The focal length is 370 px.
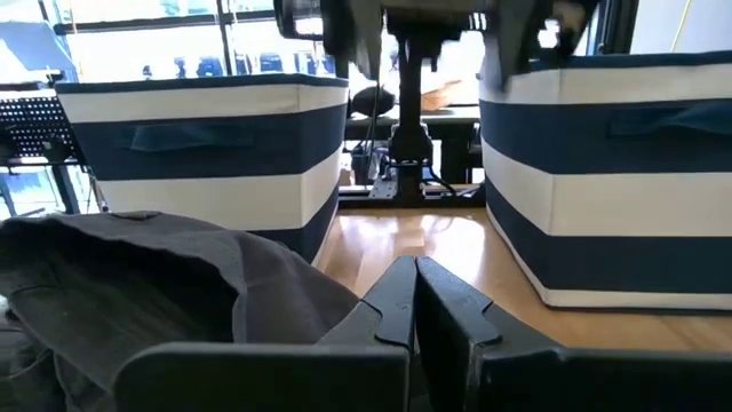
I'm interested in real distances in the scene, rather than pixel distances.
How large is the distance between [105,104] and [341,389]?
1.469 ft

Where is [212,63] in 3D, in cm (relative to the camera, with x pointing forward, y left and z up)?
(298.5, 127.5, 118.7)

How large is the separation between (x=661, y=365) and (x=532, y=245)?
0.462 meters

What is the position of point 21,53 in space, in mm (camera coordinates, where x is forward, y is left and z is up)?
(2387, 2261, 1017)

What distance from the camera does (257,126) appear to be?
380 mm

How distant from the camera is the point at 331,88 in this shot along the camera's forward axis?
0.470 metres

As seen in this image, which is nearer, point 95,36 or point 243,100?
point 243,100

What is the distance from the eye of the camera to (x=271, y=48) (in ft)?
9.640

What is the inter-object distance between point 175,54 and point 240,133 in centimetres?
316.1

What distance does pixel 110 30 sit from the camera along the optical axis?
2885mm

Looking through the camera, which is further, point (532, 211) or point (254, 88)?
point (532, 211)

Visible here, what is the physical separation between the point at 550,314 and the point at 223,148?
0.407m

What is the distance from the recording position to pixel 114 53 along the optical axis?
2929 millimetres

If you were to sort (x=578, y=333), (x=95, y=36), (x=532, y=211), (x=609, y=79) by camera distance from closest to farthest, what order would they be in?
(x=609, y=79), (x=578, y=333), (x=532, y=211), (x=95, y=36)

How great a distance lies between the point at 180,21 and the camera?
286.0cm

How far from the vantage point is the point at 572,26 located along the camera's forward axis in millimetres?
225

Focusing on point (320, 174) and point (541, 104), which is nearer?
point (541, 104)

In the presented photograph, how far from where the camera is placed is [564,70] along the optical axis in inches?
13.02

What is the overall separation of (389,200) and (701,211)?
50.4cm

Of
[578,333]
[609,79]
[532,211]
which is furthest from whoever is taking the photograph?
[532,211]

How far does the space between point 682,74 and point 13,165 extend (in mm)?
2733

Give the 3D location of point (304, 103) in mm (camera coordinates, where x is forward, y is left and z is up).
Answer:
(388, 68, 111)

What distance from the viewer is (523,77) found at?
385mm
